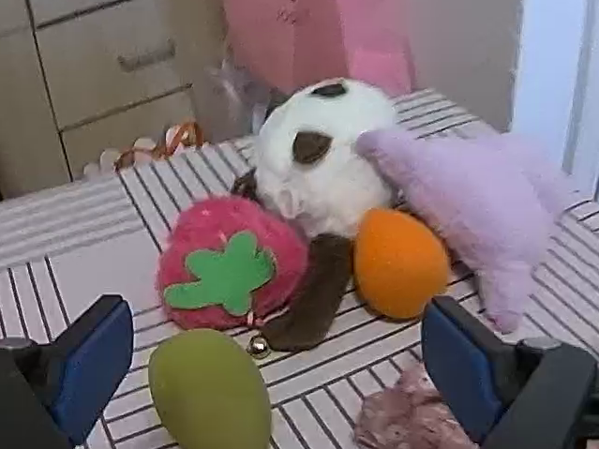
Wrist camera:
Before the grasp: does the plush toy at column 399, row 259 fit within a 0.7 in grip aperture?
Options: No | Yes
No

